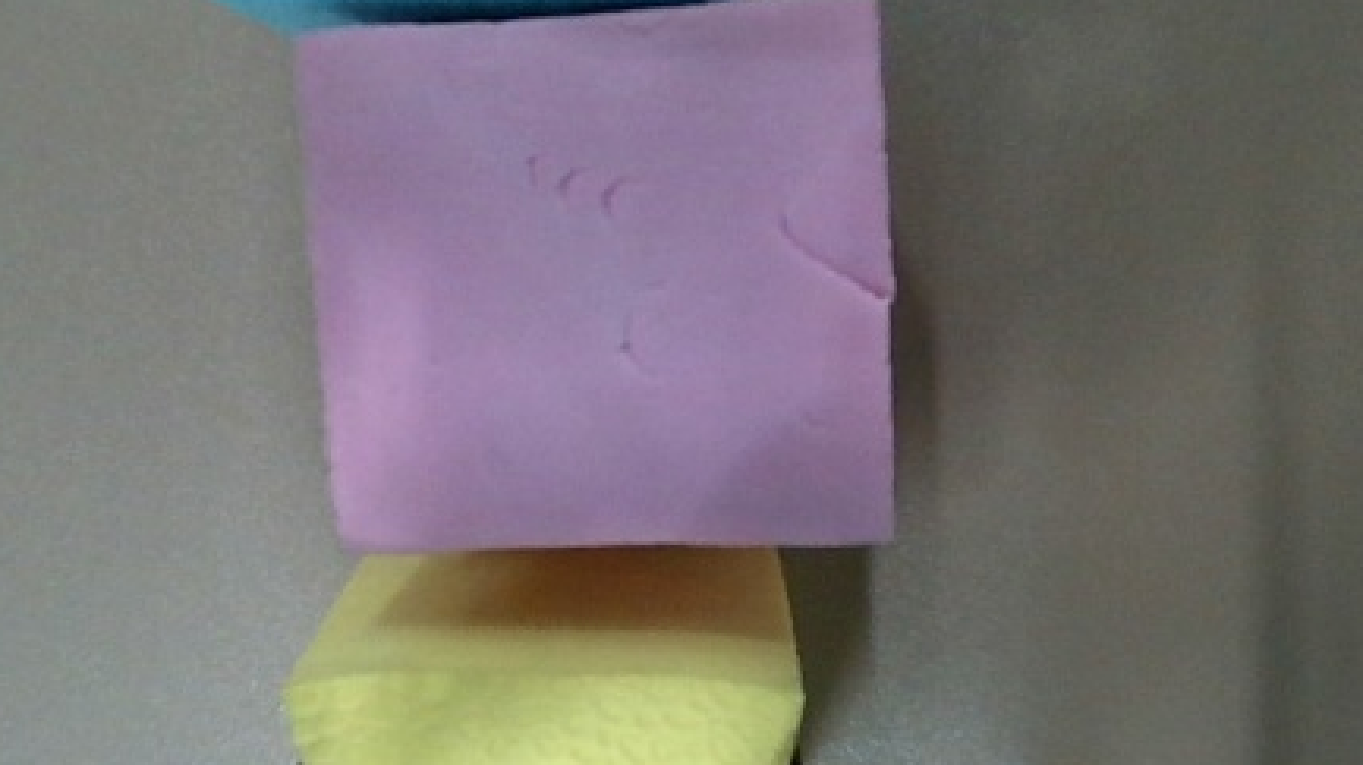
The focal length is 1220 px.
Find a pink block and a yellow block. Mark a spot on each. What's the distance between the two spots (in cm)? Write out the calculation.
Pink block: pixel (602, 253), depth ≈ 13.4 cm
Yellow block: pixel (546, 735), depth ≈ 13.8 cm
Offset across the image ≈ 5.4 cm
Depth offset = 13.8 - 13.4 = 0.4 cm
Distance = √(offset across the image² + depth offset²) = √(5.4² + 0.4²) = 5.4 cm
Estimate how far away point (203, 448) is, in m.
0.198
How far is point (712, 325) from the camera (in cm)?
13.4
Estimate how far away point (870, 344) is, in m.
0.134
